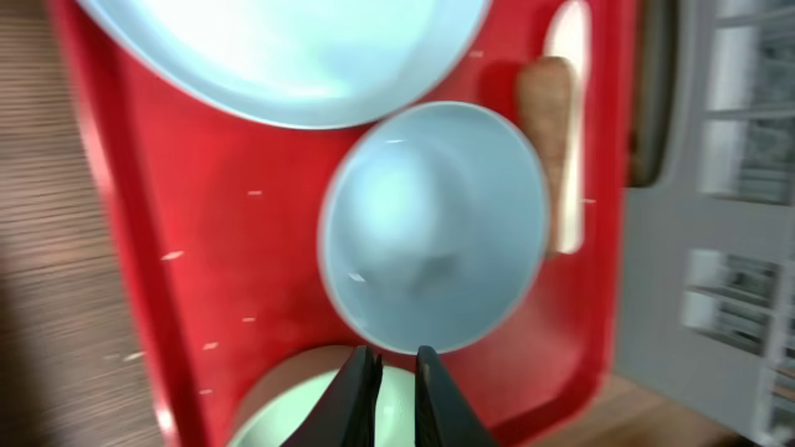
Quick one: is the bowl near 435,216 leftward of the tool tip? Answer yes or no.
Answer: no
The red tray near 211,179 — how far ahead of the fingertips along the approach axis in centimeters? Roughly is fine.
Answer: 10
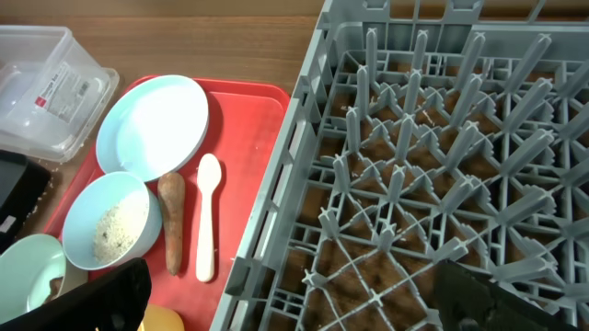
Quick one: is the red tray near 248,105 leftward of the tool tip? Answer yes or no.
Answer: yes
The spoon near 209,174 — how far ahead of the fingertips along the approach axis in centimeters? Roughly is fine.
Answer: 28
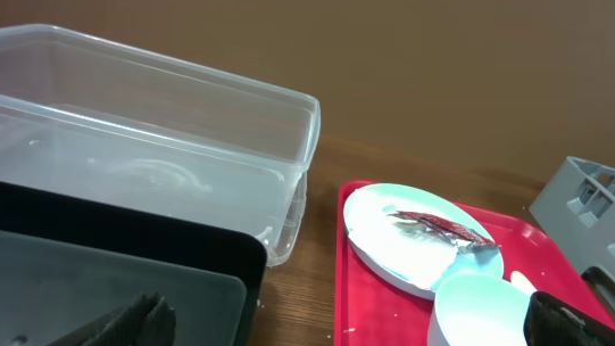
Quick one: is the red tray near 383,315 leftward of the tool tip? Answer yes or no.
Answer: no
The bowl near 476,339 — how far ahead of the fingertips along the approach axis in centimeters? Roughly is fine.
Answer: 15
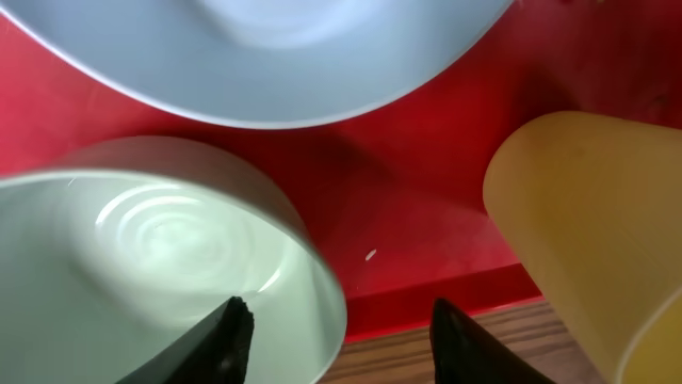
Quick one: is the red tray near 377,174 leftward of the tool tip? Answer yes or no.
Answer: no
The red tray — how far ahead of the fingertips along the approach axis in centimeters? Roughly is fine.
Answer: 6
